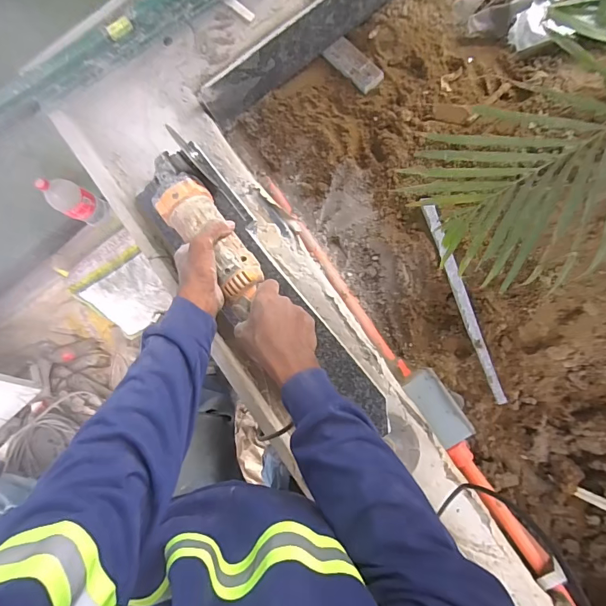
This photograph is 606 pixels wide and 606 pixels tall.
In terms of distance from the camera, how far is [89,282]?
1.282 meters

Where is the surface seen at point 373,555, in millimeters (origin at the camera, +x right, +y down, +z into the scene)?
(58, 207, 328)

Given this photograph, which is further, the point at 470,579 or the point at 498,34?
the point at 498,34

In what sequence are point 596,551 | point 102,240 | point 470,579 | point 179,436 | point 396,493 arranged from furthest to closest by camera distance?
point 102,240 → point 596,551 → point 179,436 → point 396,493 → point 470,579

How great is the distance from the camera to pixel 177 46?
649 mm

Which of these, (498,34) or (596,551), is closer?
(596,551)

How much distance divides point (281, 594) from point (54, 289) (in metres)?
1.574

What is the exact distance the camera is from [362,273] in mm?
704

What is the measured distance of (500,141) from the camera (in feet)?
2.030

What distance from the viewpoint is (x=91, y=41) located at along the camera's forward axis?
57.3 centimetres

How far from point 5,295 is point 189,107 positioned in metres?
1.217

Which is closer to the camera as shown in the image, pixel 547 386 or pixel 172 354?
pixel 172 354

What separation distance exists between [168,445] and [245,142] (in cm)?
54.1

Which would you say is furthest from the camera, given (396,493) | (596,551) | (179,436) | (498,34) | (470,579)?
(498,34)

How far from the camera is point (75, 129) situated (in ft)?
2.101

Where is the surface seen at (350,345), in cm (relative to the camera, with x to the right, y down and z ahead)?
(7.2, 6.4, 59.9)

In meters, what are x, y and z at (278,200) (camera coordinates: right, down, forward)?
(-0.043, -0.183, 0.714)

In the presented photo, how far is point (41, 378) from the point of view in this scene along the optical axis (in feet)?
4.726

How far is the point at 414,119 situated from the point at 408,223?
17.3cm

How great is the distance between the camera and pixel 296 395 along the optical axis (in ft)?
1.366

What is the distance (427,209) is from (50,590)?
62.9 cm

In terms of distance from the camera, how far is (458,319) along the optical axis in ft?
2.179

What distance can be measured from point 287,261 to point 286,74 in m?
0.338
